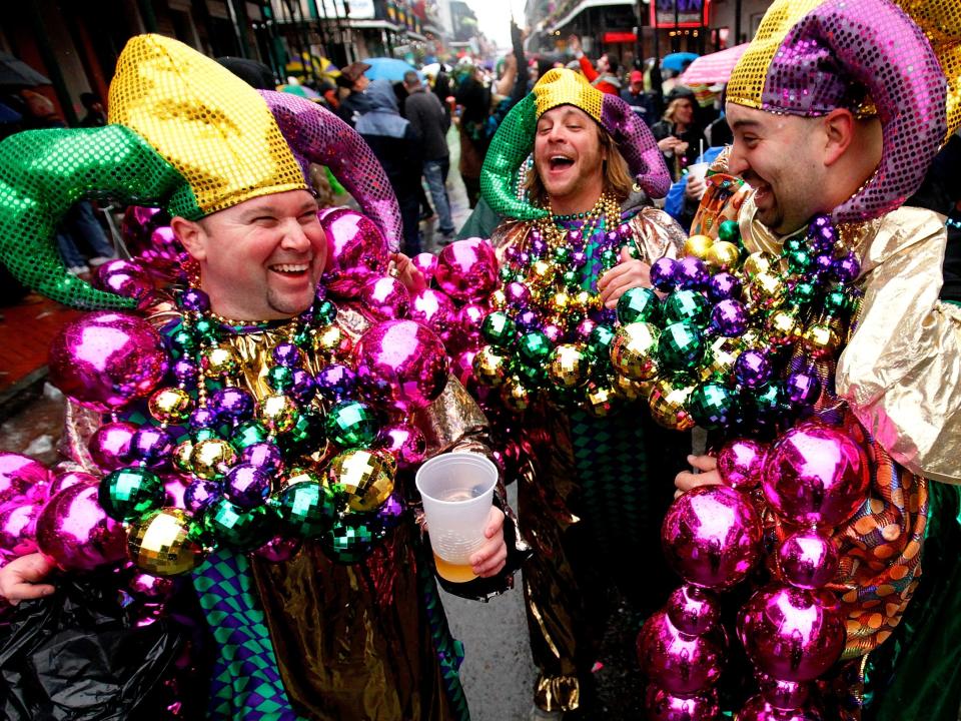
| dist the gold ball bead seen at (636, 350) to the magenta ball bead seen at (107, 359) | 61 centimeters |
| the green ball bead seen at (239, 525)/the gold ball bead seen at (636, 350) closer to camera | the green ball bead |
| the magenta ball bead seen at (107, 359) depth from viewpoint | 79 centimeters |
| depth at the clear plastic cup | 78 centimeters |
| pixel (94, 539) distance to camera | 75 centimeters |
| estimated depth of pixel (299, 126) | 94 centimeters |
